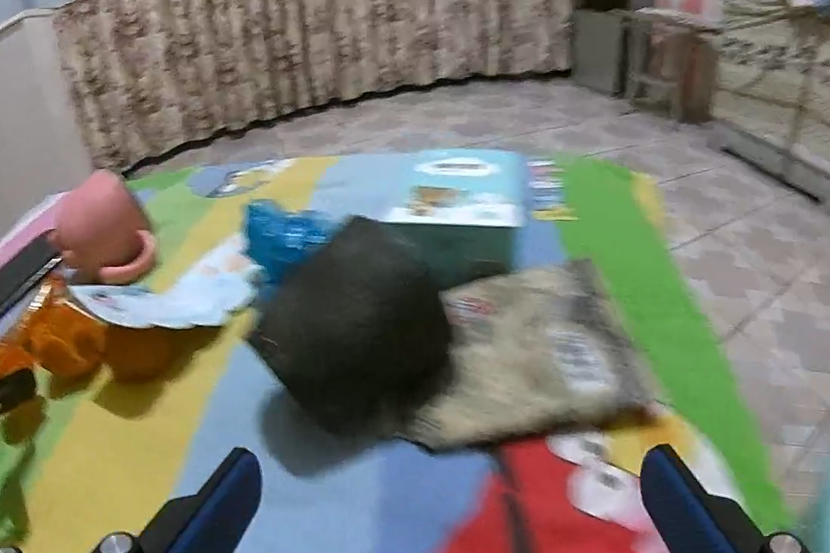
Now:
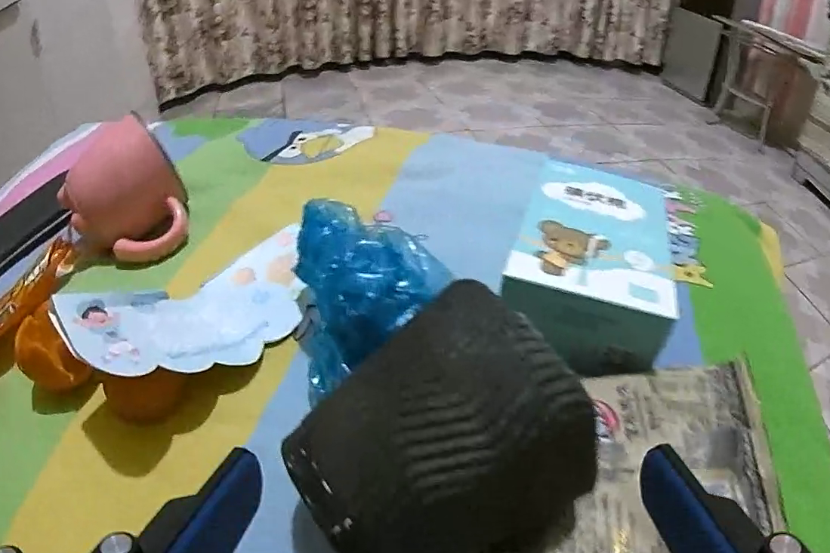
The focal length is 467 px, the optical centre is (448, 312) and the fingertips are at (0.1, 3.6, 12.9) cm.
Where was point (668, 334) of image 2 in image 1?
[514, 242]
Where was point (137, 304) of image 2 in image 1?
[129, 294]
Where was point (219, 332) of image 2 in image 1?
[194, 308]
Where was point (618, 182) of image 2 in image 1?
[482, 154]
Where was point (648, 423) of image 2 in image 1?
[509, 304]
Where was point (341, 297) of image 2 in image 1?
[276, 253]
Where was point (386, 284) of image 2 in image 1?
[308, 240]
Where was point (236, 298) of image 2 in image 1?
[202, 285]
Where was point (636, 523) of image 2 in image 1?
[513, 371]
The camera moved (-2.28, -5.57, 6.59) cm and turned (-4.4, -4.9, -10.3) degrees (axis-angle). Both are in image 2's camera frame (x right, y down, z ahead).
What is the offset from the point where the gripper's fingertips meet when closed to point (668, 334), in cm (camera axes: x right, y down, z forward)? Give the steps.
In image 1: (514, 242)
Lens distortion: large, but it has little effect on this depth
Corrected for the turn = (514, 242) rotated by (4.4, 4.9, 10.3) degrees = (572, 221)
Parallax in y = 221 − 334 = -113 px
Pixels from centre = 221 − 312 = -91 px
Depth = (focal length × move down − pixels from centre × move ahead) ÷ parallax = (467 × (-5.57) − (-91) × 6.59) ÷ (-113) = (-2601.19 − (-599.69)) ÷ (-113) = -2001.5 ÷ (-113) = 17.7 cm
Right of the camera ≈ 9.0 cm
Down from the camera ≈ 0.9 cm
From the fingertips = (right, down, depth) − fingertips = (9.0, 0.9, 17.7) − (0.1, 3.6, 12.9) = (8.9, -2.7, 4.8) cm
Between the fingers? no
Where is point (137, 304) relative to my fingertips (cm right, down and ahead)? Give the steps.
In image 1: (129, 294)
Lens distortion: too large to triangulate
Depth ≈ 16.7 cm
Right of the camera ≈ -13.3 cm
Down from the camera ≈ -0.4 cm
From the fingertips = (right, down, depth) − fingertips = (-13.3, -0.4, 16.7) − (0.1, 3.6, 12.9) = (-13.4, -4.0, 3.8) cm
Between the fingers? no
